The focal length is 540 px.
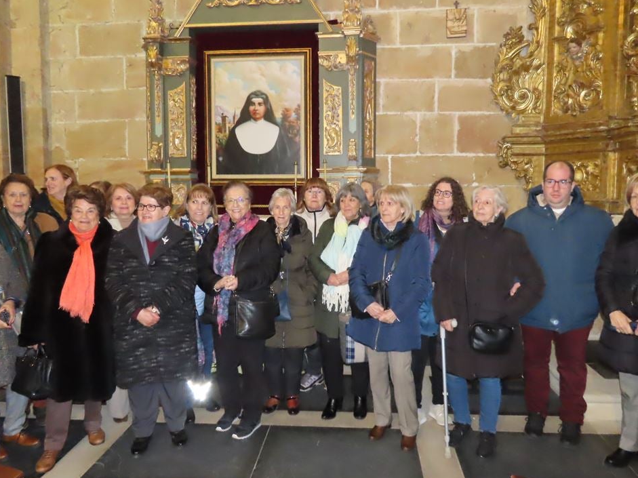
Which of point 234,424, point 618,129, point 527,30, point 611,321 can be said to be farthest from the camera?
point 527,30

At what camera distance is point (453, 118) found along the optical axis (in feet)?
20.3

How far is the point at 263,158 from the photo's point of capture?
20.5 feet

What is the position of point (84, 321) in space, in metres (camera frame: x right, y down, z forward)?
(-1.30, 0.45, 3.01)

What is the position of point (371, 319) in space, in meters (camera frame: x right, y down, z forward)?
(0.31, 0.46, 3.16)

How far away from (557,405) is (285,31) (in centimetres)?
465

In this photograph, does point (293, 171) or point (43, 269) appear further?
point (293, 171)

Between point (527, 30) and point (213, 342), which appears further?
point (527, 30)

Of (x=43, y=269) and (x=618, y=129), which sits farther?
(x=618, y=129)

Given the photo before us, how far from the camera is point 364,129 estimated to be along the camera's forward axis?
586 cm

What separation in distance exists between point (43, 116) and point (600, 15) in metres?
6.41

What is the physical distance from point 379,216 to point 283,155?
10.5 ft

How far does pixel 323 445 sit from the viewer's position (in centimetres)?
322

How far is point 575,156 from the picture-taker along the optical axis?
549 centimetres

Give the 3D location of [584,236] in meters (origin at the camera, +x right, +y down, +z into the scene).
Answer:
(1.52, -0.02, 3.09)

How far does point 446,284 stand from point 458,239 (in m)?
0.27

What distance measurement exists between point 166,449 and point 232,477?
1.70ft

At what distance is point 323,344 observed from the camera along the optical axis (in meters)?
3.58

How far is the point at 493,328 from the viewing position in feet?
9.69

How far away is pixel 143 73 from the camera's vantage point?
263 inches

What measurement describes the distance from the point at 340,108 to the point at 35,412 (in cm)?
398

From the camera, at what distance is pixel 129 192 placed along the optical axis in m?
3.34

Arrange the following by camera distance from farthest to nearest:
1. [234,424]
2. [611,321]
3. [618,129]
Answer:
1. [618,129]
2. [234,424]
3. [611,321]
